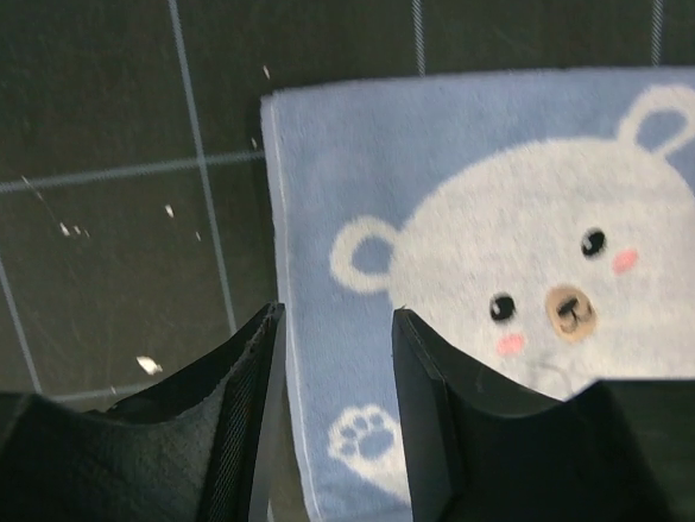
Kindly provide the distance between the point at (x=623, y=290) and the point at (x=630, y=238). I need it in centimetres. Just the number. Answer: 2.6
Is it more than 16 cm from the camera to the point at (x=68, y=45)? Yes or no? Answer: Yes
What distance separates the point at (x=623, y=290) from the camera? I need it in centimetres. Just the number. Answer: 23.1
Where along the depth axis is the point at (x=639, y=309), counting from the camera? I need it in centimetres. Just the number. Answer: 23.3
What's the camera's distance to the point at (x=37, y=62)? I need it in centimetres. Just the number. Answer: 20.0
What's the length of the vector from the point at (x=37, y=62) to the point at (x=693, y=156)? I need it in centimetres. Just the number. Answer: 30.3
